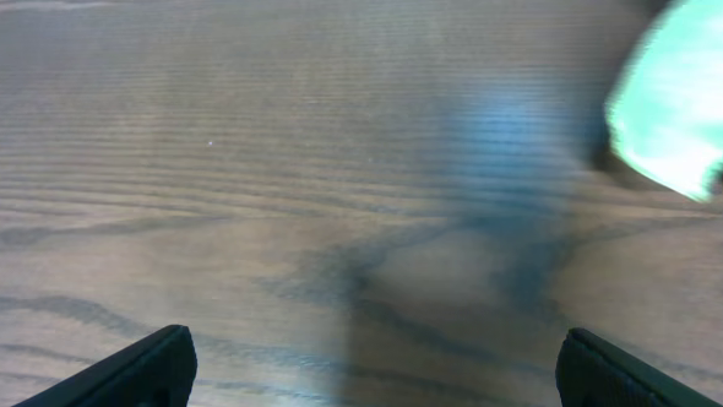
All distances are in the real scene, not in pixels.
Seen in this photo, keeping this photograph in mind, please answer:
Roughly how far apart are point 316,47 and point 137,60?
134 millimetres

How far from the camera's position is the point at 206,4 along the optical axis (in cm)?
30.4

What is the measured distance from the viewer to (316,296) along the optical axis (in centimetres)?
20.3

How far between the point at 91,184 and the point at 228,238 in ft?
0.34

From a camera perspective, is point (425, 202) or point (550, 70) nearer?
point (425, 202)

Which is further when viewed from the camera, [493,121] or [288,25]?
[288,25]

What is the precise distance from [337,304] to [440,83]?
5.66 inches

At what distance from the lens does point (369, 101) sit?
245mm

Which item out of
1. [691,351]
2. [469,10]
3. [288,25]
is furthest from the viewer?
[288,25]

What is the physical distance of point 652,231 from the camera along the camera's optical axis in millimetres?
189

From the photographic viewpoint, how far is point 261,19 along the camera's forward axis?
28.8cm

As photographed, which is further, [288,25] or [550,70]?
[288,25]

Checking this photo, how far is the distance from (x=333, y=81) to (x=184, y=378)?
0.664ft

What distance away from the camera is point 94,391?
0.06 metres

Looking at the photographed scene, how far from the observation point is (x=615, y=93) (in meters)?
0.22

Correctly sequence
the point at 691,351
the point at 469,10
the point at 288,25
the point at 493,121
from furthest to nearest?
the point at 288,25, the point at 469,10, the point at 493,121, the point at 691,351

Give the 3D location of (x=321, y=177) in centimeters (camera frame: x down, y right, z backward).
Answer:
(-1.5, -2.3, -22.9)

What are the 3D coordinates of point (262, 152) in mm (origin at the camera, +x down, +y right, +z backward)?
(-31, -59, -242)

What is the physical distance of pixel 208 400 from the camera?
191 mm

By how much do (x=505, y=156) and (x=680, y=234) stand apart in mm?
91

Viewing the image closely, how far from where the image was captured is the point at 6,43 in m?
0.32

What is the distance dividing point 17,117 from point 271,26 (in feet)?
0.63

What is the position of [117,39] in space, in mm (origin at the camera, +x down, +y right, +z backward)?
(-124, -184, -304)
